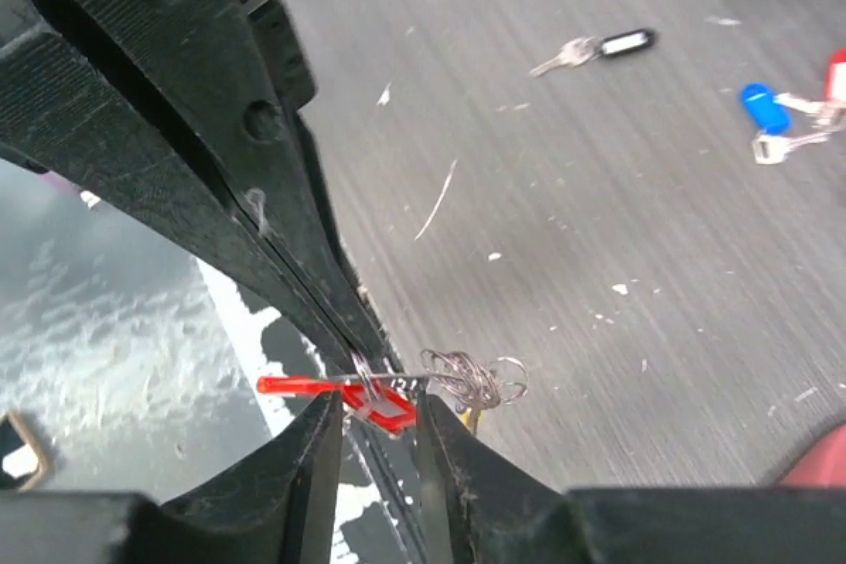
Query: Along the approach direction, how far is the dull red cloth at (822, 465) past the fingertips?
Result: Around 9.4 cm forward.
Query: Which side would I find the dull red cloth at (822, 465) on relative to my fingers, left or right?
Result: Right, no doubt.
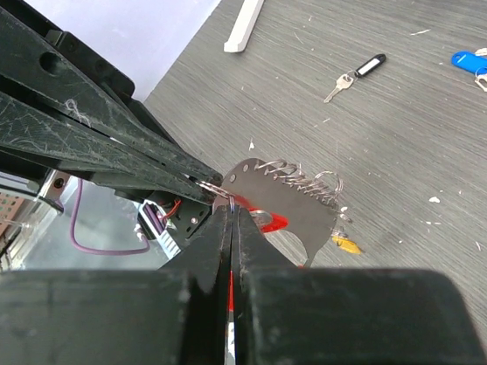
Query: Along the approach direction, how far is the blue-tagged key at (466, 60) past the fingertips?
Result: Around 29.9 cm forward.
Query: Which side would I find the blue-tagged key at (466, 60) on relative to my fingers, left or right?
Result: Right, no doubt.
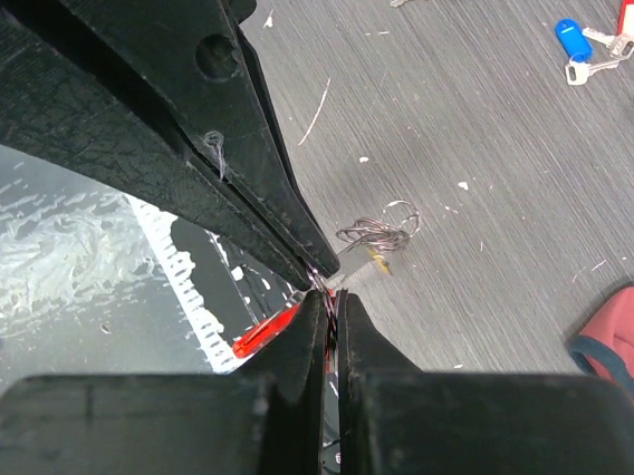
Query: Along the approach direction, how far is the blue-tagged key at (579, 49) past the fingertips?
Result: Around 34.7 cm forward.
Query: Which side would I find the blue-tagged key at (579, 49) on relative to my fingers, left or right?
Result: Right, no doubt.
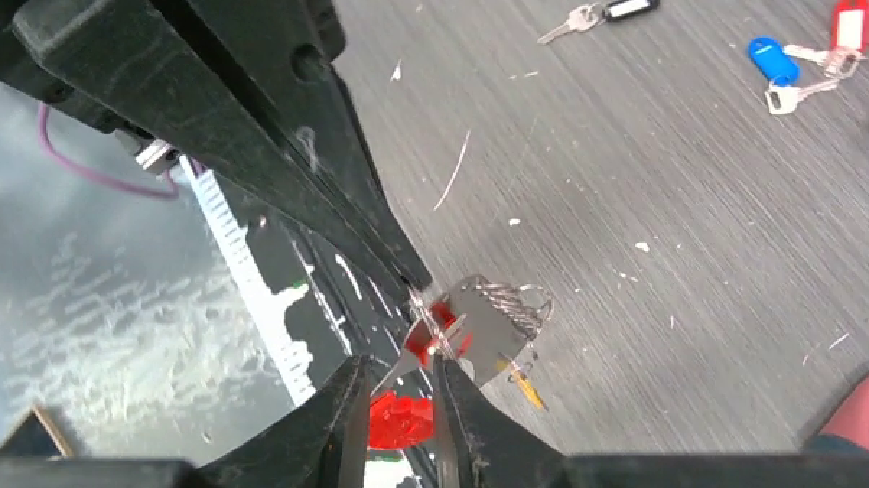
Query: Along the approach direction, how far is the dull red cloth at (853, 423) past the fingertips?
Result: Around 9.6 cm forward.
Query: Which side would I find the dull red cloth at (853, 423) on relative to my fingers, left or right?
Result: Right, no doubt.
